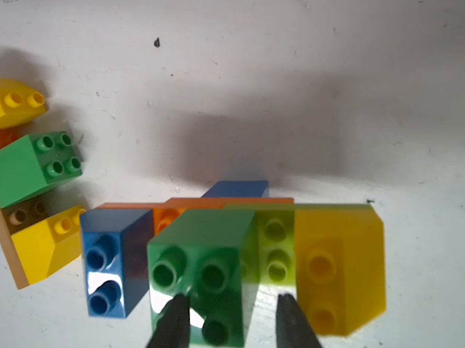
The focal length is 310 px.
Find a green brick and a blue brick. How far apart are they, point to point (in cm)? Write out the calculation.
Green brick: pixel (37, 162), depth: about 18.7 cm
Blue brick: pixel (117, 232), depth: about 11.3 cm
Gap in the image plane: about 7.6 cm
Depth gap = 18.7 - 11.3 = 7.4 cm
Straight-line distance = sqrt(gap in the image plane^2 + depth gap^2) = sqrt(7.6^2 + 7.4^2) = 10.6 cm
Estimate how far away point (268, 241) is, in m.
0.110
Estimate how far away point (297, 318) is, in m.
0.080
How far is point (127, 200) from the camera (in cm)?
21.1
